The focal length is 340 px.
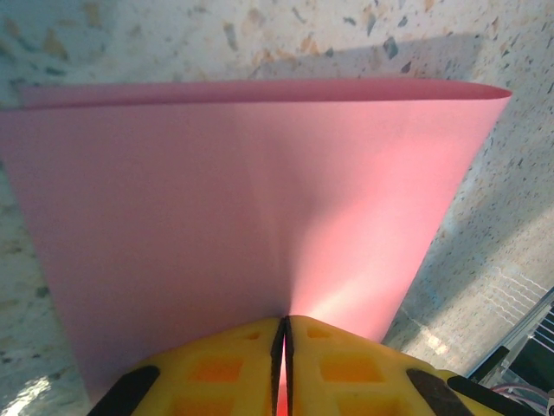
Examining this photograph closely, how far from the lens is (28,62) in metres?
0.036

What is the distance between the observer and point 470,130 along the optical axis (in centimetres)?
9.9

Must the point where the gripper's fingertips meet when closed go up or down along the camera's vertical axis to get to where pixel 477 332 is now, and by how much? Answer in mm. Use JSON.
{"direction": "down", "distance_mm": 72}

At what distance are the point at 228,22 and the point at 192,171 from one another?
2.2cm

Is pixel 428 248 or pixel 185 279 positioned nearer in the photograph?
pixel 185 279

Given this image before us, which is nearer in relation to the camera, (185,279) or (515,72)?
(185,279)

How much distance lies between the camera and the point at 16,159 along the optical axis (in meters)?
0.040

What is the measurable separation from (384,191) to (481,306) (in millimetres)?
212

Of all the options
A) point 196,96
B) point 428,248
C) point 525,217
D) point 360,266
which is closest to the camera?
point 196,96

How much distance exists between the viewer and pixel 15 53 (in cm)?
3.5

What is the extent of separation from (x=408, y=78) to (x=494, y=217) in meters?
0.117

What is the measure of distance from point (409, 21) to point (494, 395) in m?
0.132

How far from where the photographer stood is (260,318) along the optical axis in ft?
0.275

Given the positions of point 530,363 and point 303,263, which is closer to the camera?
point 303,263

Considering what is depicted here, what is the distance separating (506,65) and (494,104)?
11mm

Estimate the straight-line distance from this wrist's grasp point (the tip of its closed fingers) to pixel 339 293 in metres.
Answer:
0.021

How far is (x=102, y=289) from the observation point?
0.179 ft

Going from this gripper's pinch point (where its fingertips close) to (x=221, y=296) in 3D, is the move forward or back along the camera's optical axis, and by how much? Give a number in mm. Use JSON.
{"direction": "back", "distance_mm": 22}

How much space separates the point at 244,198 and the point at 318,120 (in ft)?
0.065

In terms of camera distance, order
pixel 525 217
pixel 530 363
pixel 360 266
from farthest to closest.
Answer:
pixel 530 363
pixel 525 217
pixel 360 266

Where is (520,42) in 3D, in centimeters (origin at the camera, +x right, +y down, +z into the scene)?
(6.9, -4.7, 9.5)

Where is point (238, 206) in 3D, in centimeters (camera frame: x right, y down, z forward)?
(-0.7, 0.0, 6.2)

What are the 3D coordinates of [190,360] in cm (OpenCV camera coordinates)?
(-1.7, 3.0, 6.5)

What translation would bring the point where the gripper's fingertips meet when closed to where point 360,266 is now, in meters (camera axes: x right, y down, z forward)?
(0.024, -0.017, 0.007)

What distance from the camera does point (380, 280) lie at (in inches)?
4.47

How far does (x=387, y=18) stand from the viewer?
63mm

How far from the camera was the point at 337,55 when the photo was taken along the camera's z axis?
60 millimetres
